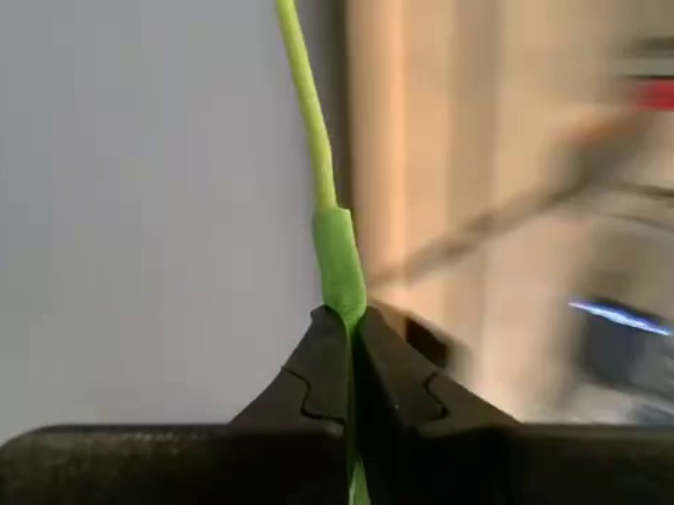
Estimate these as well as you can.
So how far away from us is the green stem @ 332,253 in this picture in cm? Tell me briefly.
Roughly 11 centimetres.

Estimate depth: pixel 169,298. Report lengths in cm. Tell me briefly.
21 centimetres.

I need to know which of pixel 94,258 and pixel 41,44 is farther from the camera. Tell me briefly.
Probably pixel 94,258.

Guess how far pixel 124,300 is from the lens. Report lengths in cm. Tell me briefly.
Roughly 20 centimetres from the viewpoint.

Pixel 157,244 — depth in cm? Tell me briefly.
Somewhere near 20 centimetres.

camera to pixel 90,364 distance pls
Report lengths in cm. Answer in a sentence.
Its depth is about 19 centimetres.

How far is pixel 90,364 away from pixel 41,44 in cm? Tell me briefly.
Roughly 13 centimetres.

